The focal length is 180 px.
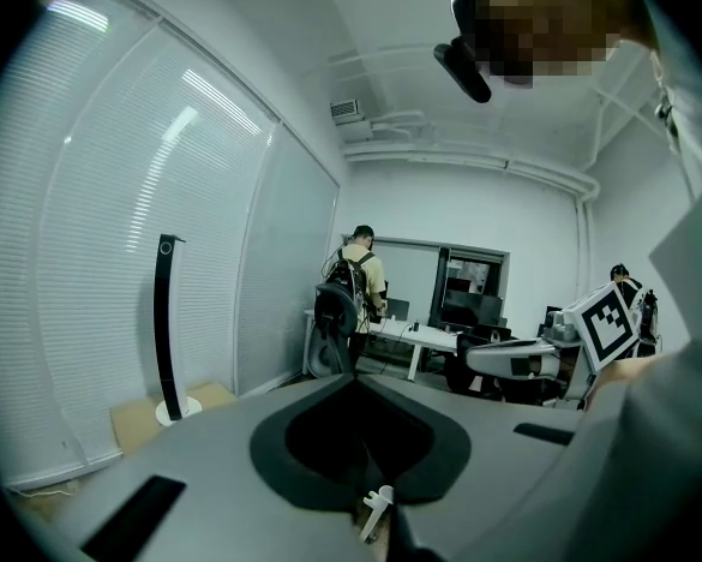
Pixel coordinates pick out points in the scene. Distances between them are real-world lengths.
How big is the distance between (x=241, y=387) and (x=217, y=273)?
0.96m

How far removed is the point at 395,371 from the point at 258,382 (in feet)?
5.43

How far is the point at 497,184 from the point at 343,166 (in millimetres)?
2047

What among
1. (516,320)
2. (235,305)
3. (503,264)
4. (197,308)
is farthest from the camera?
(503,264)

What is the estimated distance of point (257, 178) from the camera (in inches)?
45.67

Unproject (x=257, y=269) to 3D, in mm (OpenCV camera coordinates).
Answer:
(-724, -90, 1322)

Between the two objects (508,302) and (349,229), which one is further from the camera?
(349,229)

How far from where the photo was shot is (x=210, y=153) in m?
0.79

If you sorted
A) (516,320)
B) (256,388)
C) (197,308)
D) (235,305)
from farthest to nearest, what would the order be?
(516,320) → (256,388) → (235,305) → (197,308)

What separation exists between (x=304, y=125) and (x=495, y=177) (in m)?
2.33

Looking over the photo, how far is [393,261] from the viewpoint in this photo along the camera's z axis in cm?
234.9

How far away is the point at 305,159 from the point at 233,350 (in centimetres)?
180.7

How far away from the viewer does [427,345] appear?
56.78 inches

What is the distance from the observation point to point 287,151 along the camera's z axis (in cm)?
135.6

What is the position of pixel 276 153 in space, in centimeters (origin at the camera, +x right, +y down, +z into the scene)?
(-61.0, -104.4, 125.3)

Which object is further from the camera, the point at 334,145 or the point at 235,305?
the point at 334,145

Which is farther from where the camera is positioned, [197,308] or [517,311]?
[517,311]

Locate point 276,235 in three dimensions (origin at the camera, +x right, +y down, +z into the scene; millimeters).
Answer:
(-628, -381, 1456)

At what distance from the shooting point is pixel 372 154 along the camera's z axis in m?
2.09

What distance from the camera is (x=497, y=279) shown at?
1.97 metres

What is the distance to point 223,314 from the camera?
1.09 metres

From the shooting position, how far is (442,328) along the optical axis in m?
1.91

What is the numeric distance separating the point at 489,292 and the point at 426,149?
1.95 metres
